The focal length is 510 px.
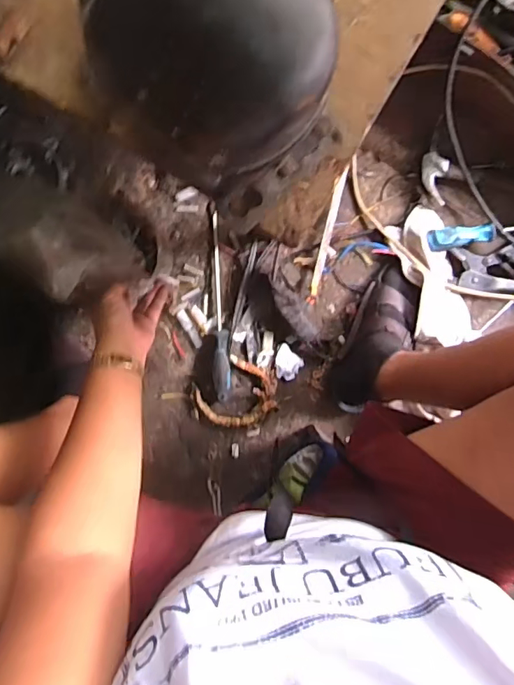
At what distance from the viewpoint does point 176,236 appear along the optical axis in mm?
789

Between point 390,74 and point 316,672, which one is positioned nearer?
point 316,672

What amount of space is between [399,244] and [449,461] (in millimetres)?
406

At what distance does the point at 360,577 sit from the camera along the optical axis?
31.1 centimetres

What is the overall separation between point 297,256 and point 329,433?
0.950ft

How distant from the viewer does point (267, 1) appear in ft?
0.923

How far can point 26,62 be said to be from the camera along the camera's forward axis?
0.441 metres

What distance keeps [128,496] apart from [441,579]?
0.878 ft

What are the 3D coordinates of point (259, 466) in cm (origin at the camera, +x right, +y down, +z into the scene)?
(0.4, 20.5, 83.6)

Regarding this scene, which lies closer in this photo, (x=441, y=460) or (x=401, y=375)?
(x=441, y=460)

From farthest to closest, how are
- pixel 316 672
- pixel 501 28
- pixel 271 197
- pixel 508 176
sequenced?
pixel 508 176, pixel 501 28, pixel 271 197, pixel 316 672

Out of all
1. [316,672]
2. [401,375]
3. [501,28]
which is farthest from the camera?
[501,28]

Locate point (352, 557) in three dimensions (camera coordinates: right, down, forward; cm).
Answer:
(6.2, 14.0, 32.8)

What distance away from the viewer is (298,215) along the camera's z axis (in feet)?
1.549

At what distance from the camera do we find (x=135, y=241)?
2.163ft

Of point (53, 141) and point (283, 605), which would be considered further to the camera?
point (53, 141)

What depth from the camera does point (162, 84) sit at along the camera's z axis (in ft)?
0.984

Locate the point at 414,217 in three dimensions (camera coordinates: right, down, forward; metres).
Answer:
(0.244, -0.194, 0.785)

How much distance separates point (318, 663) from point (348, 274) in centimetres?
62.2

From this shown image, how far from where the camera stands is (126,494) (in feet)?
1.462

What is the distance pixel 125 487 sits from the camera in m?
0.448

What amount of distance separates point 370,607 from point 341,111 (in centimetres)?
39.9

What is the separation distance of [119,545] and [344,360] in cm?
46.9
